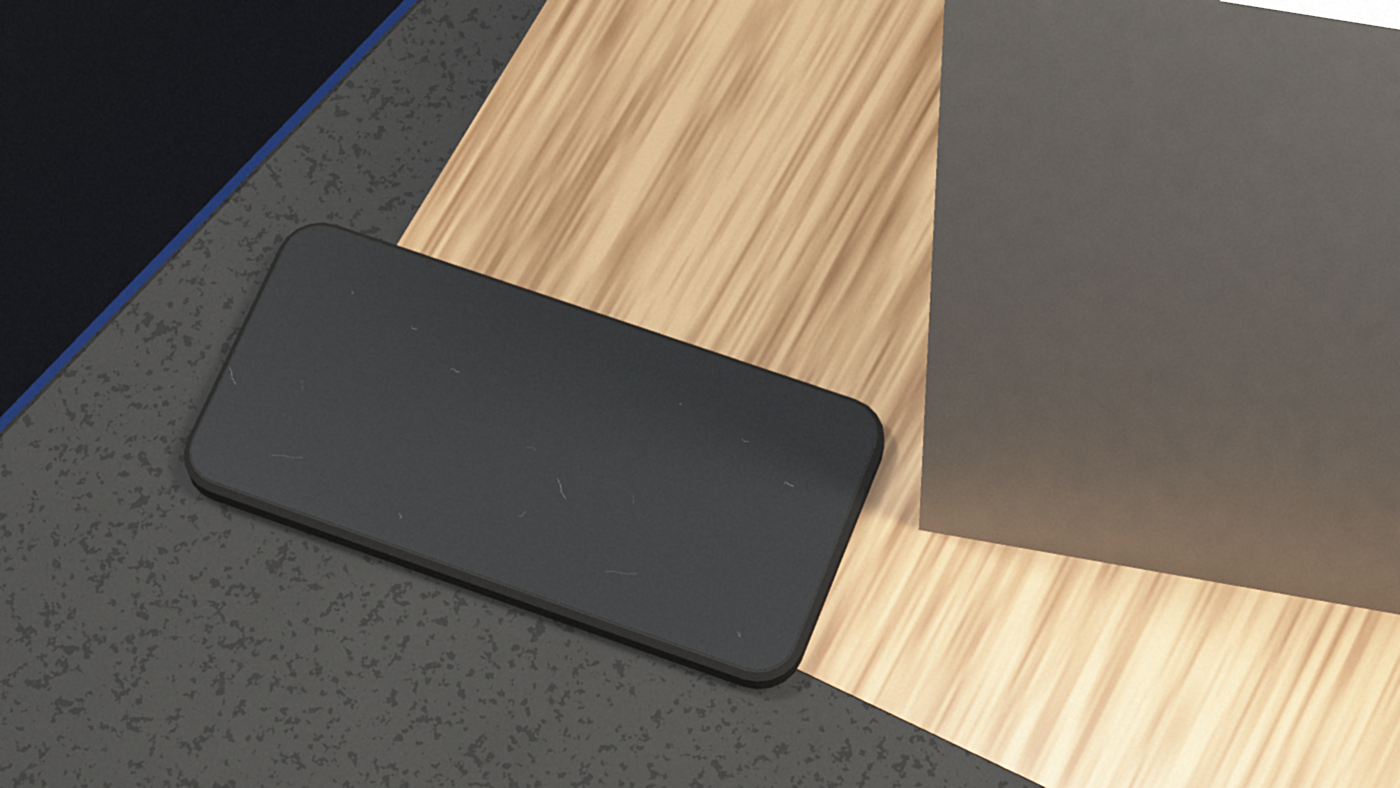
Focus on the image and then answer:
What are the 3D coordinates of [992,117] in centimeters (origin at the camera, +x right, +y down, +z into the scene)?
(5.1, -4.8, 65.3)

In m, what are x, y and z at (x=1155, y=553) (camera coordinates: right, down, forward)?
(0.100, 0.035, 0.815)

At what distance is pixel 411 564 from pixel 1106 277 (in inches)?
7.79

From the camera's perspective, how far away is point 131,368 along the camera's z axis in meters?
0.85

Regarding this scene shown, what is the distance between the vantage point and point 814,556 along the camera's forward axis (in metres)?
0.82

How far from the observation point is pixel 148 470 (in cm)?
84.5

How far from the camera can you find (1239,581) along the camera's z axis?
82.0cm

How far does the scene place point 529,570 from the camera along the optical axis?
32.33 inches

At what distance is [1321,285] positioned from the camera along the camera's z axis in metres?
0.69

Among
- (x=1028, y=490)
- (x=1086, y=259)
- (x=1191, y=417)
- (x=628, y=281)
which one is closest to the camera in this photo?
(x=1086, y=259)

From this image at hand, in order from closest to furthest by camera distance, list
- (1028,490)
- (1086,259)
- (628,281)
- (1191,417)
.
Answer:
(1086,259)
(1191,417)
(1028,490)
(628,281)

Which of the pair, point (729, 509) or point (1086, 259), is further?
point (729, 509)

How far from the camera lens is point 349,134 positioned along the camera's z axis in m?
0.88

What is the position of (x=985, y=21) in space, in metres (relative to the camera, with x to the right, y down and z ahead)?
(0.048, -0.062, 0.624)

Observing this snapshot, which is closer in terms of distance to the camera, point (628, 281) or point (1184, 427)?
point (1184, 427)

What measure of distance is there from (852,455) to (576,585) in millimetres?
68

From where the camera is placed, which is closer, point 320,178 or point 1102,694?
point 1102,694

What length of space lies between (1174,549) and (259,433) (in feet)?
0.67

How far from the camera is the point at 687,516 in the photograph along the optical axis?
2.707 feet

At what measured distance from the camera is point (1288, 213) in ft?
2.17

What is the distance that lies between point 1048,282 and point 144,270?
105.5 cm

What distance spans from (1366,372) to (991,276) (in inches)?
2.94

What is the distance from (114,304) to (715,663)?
939 millimetres
